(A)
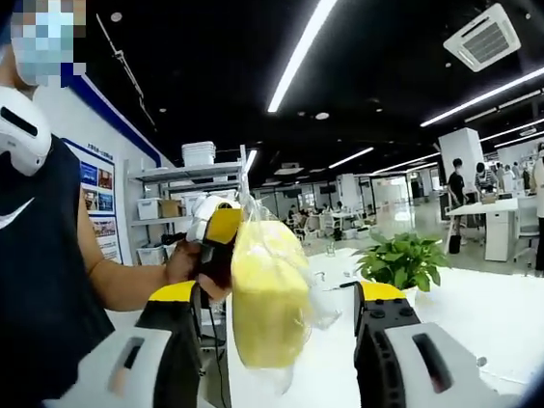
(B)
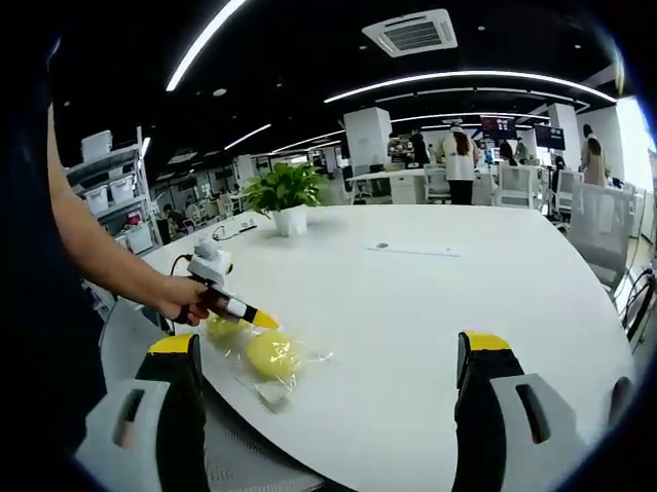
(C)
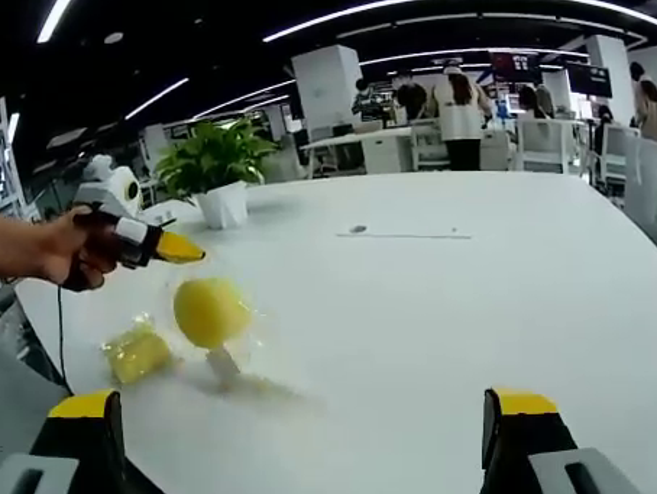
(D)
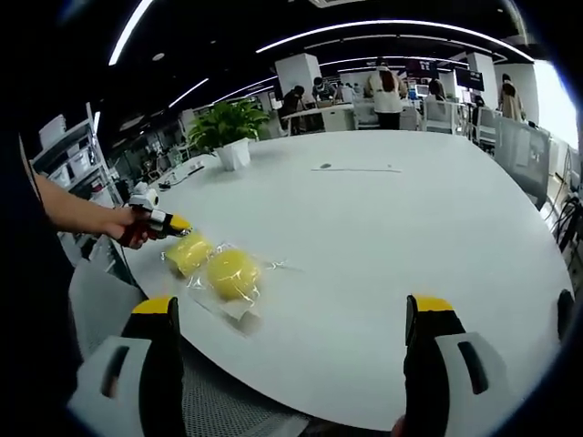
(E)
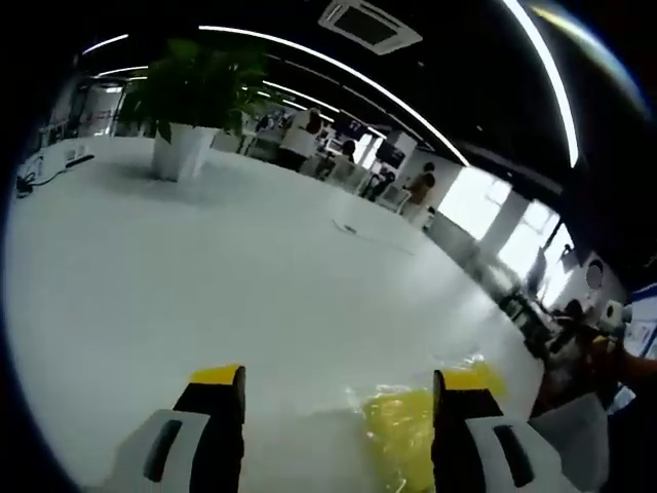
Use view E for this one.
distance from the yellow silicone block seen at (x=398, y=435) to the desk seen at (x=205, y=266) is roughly 0.25 meters
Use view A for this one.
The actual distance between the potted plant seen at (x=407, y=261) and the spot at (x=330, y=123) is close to 3.50 meters.
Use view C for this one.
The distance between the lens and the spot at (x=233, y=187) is 0.86 meters.
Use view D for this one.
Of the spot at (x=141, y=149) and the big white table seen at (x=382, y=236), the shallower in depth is the big white table seen at (x=382, y=236).
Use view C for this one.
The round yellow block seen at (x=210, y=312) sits 0.28 meters from the camera.
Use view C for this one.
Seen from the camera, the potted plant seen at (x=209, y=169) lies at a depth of 0.78 meters.
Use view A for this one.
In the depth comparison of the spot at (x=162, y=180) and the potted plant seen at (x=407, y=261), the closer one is the potted plant seen at (x=407, y=261).
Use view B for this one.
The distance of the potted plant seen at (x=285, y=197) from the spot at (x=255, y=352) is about 0.69 meters.
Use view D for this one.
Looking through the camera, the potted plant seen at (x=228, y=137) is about 0.75 meters away.
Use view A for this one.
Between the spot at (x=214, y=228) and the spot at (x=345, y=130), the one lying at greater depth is the spot at (x=345, y=130).
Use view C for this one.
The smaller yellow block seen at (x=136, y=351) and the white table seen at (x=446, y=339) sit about 0.39 meters from each other.
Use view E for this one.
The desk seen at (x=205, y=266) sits 0.21 meters from the camera.
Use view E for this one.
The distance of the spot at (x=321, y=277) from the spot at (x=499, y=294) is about 2.15 meters.
